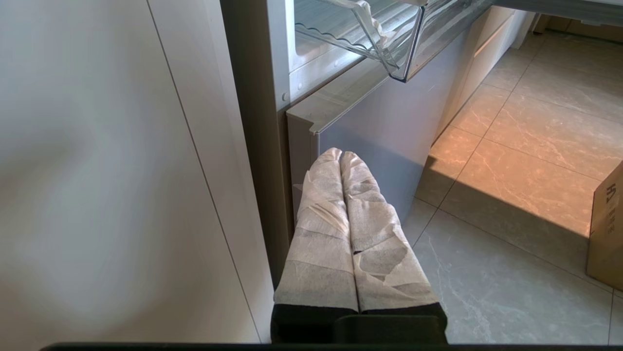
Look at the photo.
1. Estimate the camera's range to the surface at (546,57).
I'd estimate 213 cm.
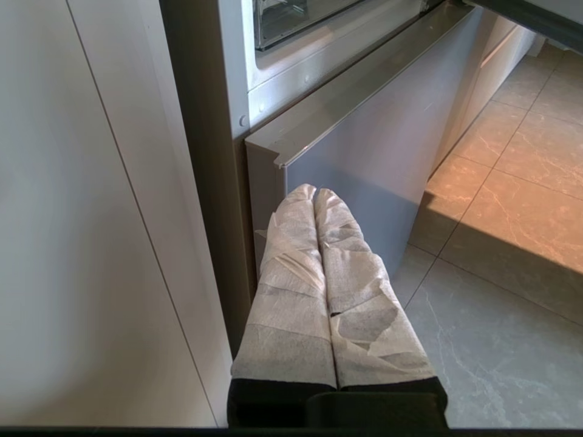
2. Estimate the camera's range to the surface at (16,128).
I'd estimate 22 cm.
